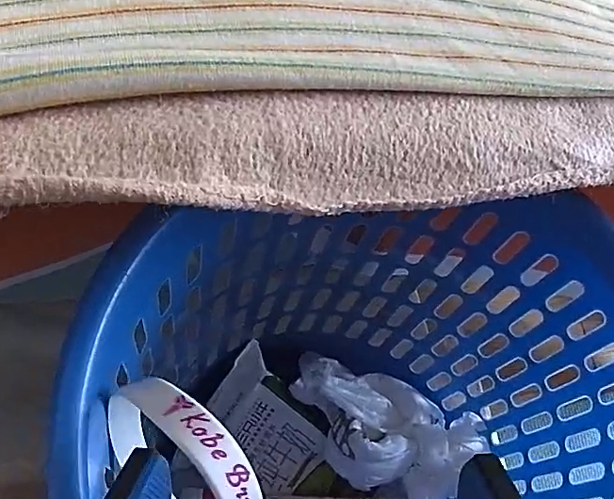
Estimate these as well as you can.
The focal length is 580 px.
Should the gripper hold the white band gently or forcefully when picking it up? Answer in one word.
Gently
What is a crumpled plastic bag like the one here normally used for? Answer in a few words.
Carrying or holding items
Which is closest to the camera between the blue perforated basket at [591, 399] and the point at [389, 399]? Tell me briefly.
The blue perforated basket at [591, 399] sits closer.
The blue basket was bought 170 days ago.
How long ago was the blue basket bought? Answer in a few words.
170 days ago
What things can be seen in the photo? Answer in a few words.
Basket, wristband, plastic bag, printed packaging, striped cloth, fuzzy fabric
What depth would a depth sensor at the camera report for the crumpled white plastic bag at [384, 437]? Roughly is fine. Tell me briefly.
Approximately 33 centimetres.
